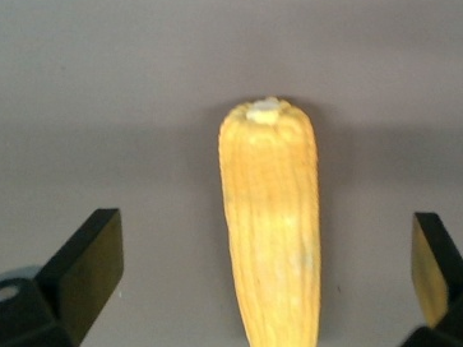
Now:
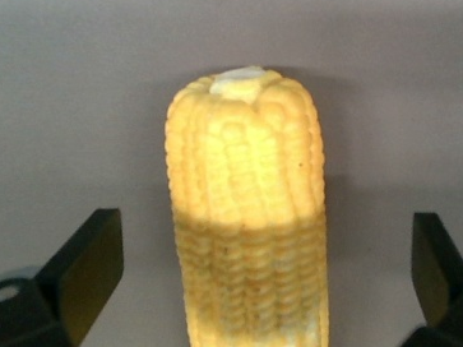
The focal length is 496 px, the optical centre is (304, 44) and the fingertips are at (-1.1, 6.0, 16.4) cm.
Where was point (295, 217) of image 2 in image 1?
[302, 220]
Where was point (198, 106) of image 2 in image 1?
[241, 128]
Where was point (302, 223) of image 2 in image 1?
[306, 226]
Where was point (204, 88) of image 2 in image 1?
[242, 114]
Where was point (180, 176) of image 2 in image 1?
[230, 179]
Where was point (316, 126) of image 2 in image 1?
[314, 144]
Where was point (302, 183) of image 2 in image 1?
[306, 189]
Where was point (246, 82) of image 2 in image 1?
[269, 111]
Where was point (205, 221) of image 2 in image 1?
[247, 222]
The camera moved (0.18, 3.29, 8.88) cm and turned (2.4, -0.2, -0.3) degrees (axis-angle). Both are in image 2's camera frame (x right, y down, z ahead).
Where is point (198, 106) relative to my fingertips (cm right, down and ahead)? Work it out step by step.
In image 1: (241, 128)
Lens distortion: small
With the camera's turn undone = (241, 128) rotated by (-2.4, 0.2, 0.3) degrees = (242, 149)
Disparity in x = 242 - 198 = 44 px
Pixels from centre = 242 - 304 = -62 px
Depth = (focal length × move right - pixels from centre × move ahead) / disparity = (496 × 0.18 - (-62) × 8.88) / 44 = (89.28 - (-550.56)) / 44 = 639.84 / 44 = 14.5 cm
Right of the camera = (x - centre x) × depth / focal length = (198 - 304) × 14.5 / 496 = -3.1 cm
Down from the camera = (y - centre y) × depth / focal length = (106 - 44) × 14.5 / 496 = 1.8 cm
From the fingertips = (right, down, depth) - fingertips = (-3.1, 1.8, 14.5) - (-1.1, 6.0, 16.4) = (-2.0, -4.2, -1.9) cm
If I closed now, would that point be between the fingertips? no
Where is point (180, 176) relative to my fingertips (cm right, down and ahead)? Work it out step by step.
In image 1: (230, 179)
Lens distortion: small
With the camera's turn undone = (230, 179) rotated by (-2.4, 0.2, 0.3) degrees = (230, 201)
Disparity in x = 230 - 180 = 50 px
Pixels from centre = 230 - 304 = -74 px
Depth = (focal length × move right - pixels from centre × move ahead) / disparity = (496 × 0.18 - (-74) × 8.88) / 50 = (89.28 - (-657.12)) / 50 = 746.4 / 50 = 14.9 cm
Right of the camera = (x - centre x) × depth / focal length = (180 - 304) × 14.9 / 496 = -3.7 cm
Down from the camera = (y - centre y) × depth / focal length = (176 - 44) × 14.9 / 496 = 4.0 cm
From the fingertips = (right, down, depth) - fingertips = (-3.7, 4.0, 14.9) - (-1.1, 6.0, 16.4) = (-2.6, -2.0, -1.5) cm
If I closed now, would that point be between the fingertips? no
